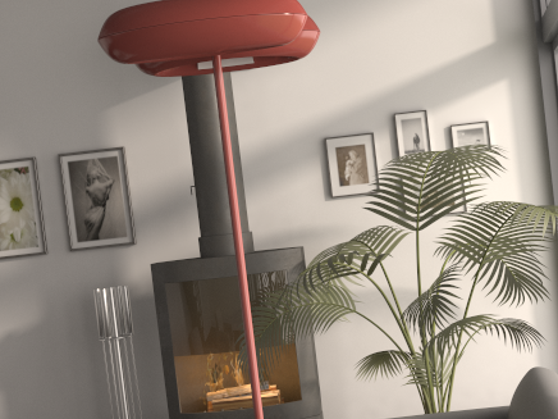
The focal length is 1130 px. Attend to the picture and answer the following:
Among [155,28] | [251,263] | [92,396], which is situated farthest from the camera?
[92,396]

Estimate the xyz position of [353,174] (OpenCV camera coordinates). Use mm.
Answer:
(438, -201, 6607)

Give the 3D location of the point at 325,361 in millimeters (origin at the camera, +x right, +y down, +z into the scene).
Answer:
(276, 898, 6661)

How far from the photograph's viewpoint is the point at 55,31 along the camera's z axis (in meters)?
6.88

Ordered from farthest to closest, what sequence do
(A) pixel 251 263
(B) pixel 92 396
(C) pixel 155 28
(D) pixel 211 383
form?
(B) pixel 92 396 > (D) pixel 211 383 > (A) pixel 251 263 > (C) pixel 155 28

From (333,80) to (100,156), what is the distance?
56.9 inches

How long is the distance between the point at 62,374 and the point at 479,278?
255cm

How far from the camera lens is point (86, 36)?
6.86m

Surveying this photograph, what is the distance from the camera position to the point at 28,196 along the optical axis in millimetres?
6904

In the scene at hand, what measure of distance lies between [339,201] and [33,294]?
191 centimetres

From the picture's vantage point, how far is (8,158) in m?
6.93

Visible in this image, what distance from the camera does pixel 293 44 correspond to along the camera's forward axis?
209cm

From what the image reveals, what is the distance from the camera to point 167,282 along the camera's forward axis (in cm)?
613

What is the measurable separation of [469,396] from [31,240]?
2.75 metres

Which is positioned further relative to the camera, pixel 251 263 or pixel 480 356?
pixel 480 356

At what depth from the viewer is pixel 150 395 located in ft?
22.4

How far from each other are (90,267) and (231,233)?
1183mm

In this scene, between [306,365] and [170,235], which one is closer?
[306,365]

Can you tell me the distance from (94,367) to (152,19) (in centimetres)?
519

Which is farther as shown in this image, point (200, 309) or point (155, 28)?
point (200, 309)

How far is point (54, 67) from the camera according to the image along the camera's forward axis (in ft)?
22.6

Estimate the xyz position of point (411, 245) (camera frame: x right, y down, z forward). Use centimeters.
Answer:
(77, 21, 658)

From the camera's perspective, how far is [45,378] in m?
6.92
